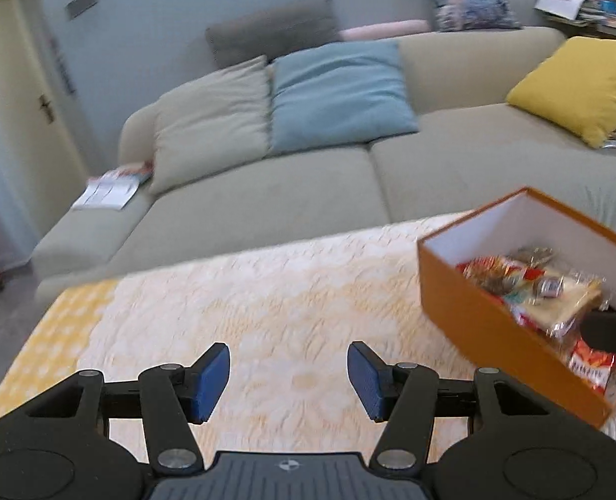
> How much further from the camera does pixel (14, 336) appear to be than pixel (218, 4)?
(A) 40cm (B) 22cm
(B) 22cm
> what depth is pixel (79, 172) at
(A) 266cm (B) 152cm
(A) 266cm
> Say the depth of pixel (337, 253).
(A) 169cm (B) 39cm (C) 64cm (D) 104cm
(C) 64cm
> Looking at this photo, is pixel (60, 206) or pixel (539, 316) farther from where the picture was taken?
(A) pixel (539, 316) (B) pixel (60, 206)
(B) pixel (60, 206)
> Could you work out the distance between pixel (337, 253) and pixel (218, 4)?
(A) 122cm (B) 219cm
(A) 122cm
> Camera distance of pixel (403, 130)?
(A) 221cm (B) 98cm (C) 148cm
(B) 98cm
